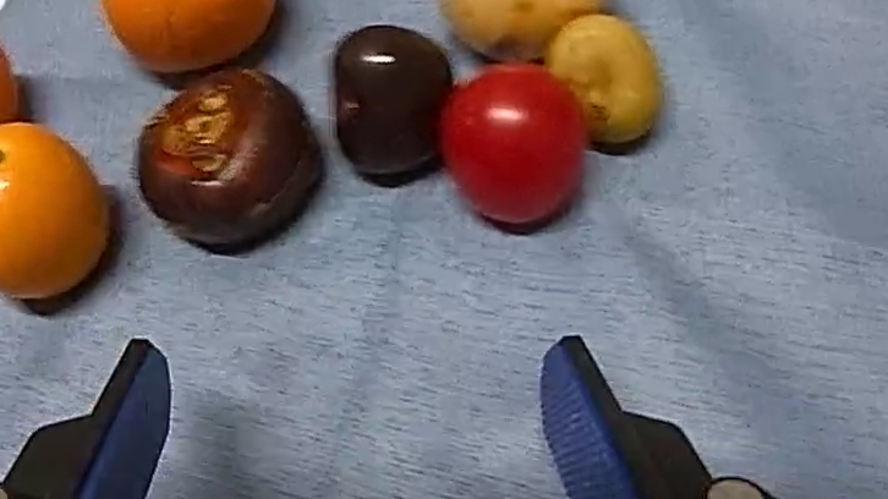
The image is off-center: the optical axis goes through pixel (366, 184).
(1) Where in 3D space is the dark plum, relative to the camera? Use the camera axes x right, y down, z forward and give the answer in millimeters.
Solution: (6, -13, 155)
